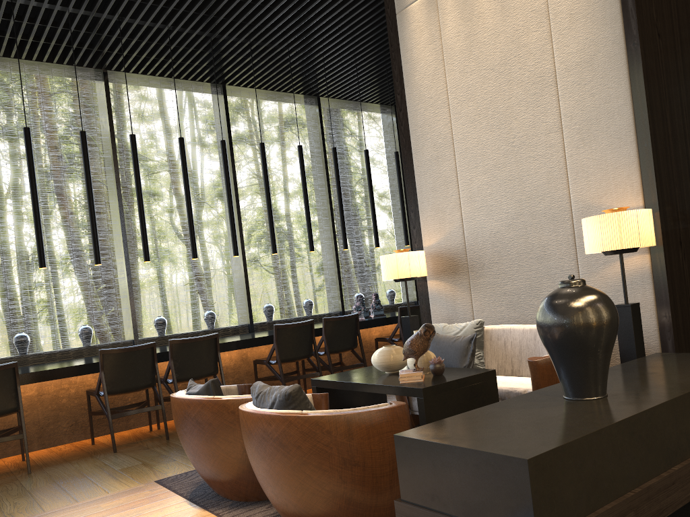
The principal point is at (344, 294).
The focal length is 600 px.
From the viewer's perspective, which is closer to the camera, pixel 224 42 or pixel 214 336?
pixel 214 336

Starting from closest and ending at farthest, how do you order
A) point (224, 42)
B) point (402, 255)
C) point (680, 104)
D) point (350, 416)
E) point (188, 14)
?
point (350, 416) < point (680, 104) < point (402, 255) < point (188, 14) < point (224, 42)

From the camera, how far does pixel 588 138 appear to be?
3.84 meters

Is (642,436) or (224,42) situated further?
(224,42)

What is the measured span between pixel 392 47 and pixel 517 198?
189 cm

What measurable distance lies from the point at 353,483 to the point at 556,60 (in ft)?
10.3

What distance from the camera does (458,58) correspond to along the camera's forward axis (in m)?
4.63

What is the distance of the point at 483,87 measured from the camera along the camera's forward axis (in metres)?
4.47

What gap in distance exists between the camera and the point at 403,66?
5130 millimetres

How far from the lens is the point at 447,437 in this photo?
2007mm

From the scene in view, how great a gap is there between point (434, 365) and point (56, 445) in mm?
3699

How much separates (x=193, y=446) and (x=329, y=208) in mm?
5943

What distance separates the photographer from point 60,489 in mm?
3838

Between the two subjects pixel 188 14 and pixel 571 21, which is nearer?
pixel 571 21

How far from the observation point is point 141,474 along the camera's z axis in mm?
3991

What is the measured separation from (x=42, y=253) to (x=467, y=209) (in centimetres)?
372

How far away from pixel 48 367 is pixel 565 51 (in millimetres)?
4761

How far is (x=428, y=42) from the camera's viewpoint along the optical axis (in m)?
4.87

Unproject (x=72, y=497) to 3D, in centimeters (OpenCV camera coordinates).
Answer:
(-166, 124, 363)

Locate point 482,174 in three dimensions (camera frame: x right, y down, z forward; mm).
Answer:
(1047, -915, 4554)

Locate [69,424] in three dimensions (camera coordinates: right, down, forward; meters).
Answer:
(-2.46, 1.17, 5.33)

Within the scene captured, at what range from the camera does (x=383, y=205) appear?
9356 millimetres

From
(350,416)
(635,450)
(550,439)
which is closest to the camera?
(550,439)
